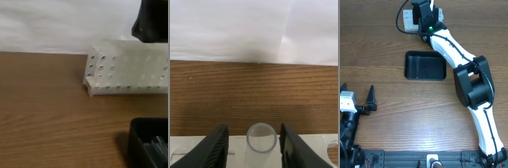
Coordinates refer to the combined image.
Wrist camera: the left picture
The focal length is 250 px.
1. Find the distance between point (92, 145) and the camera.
roughly 0.371 m
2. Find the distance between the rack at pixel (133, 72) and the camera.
roughly 0.492 m
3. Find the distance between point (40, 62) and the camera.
roughly 0.583 m
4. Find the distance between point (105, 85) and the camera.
roughly 0.490 m
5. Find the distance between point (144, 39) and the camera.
roughly 0.410 m
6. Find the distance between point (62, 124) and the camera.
roughly 0.398 m
